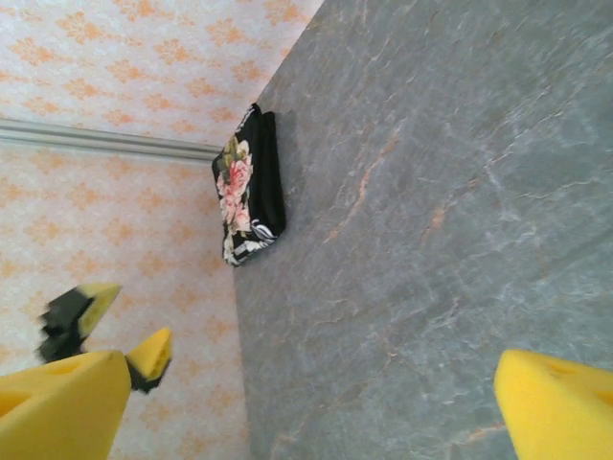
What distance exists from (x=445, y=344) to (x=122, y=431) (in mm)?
616

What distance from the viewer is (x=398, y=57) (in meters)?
0.379

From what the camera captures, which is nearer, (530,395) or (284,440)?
(530,395)

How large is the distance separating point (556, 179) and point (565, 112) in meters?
0.044

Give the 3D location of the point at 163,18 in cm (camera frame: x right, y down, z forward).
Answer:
(-20.7, -29.2, 52.1)

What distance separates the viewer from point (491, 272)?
289 mm

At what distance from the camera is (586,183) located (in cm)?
23.5

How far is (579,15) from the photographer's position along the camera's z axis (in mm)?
240

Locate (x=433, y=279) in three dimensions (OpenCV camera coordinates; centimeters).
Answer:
(11.1, 4.7, 33.8)

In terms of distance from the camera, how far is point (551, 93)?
0.833 ft

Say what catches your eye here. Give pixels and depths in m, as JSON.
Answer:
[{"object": "t-shirt", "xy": [251, 187], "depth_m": 0.594}]

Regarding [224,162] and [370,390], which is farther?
[224,162]

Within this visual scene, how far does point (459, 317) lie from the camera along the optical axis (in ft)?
1.032

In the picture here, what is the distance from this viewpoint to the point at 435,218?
0.338 m

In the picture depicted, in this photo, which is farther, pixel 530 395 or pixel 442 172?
pixel 442 172

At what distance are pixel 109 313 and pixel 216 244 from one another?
255 millimetres

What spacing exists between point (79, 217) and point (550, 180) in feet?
2.536

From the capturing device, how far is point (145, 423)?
0.677 m
